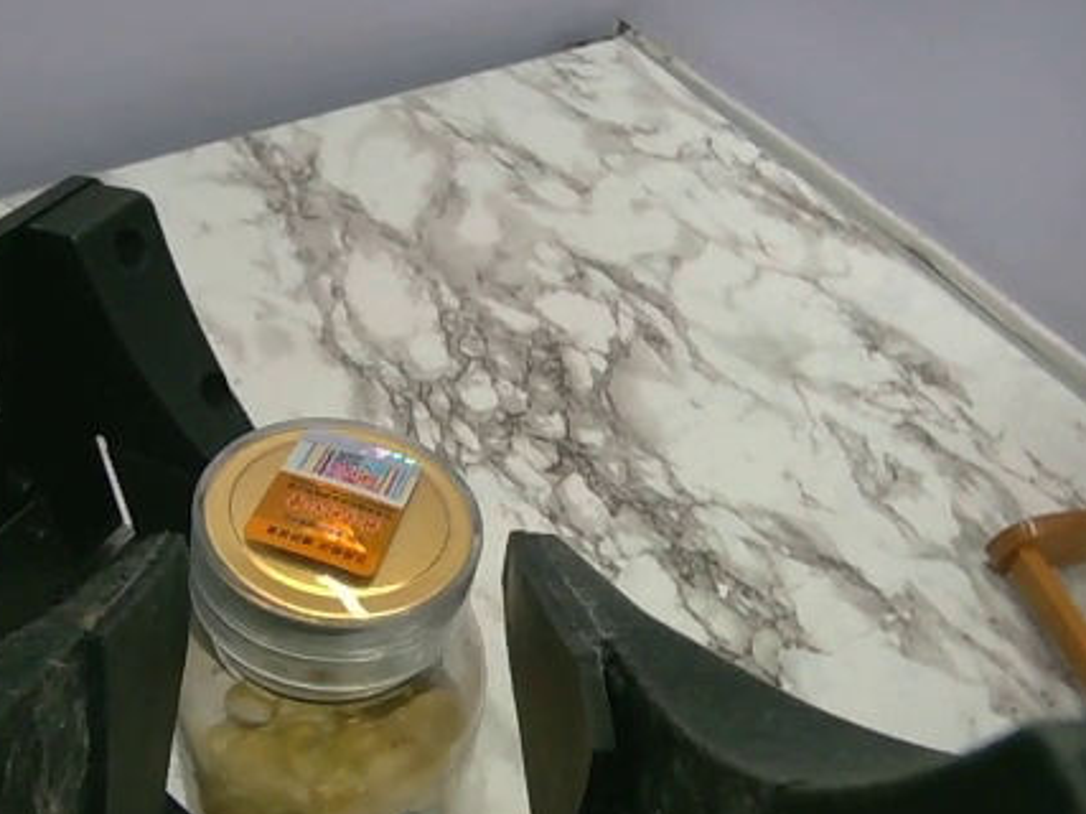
the lid width (real) = 0.04 m
the jar camera distance = 0.13 m
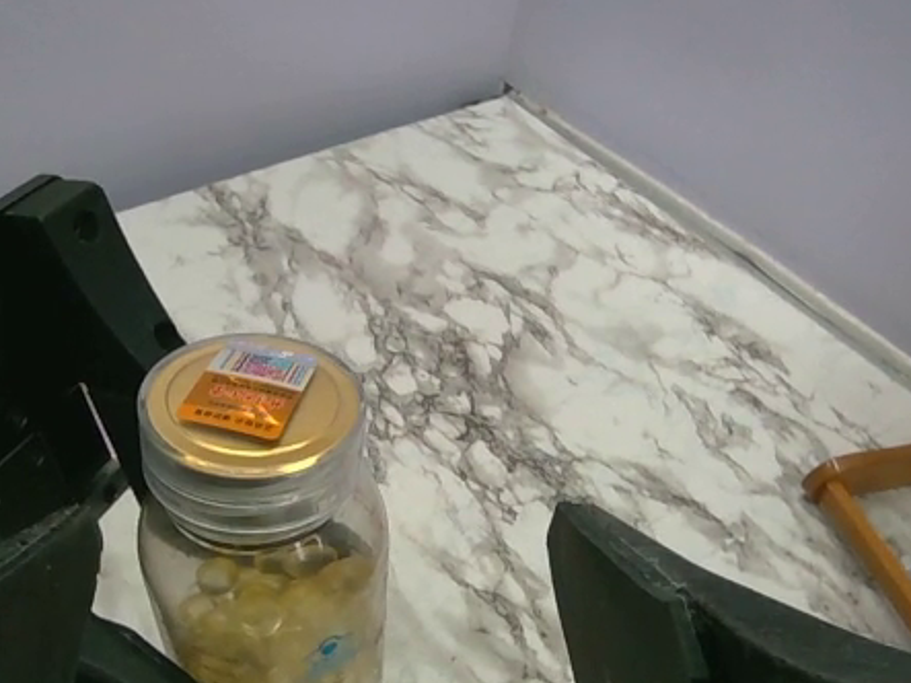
the lid camera distance = 0.13 m
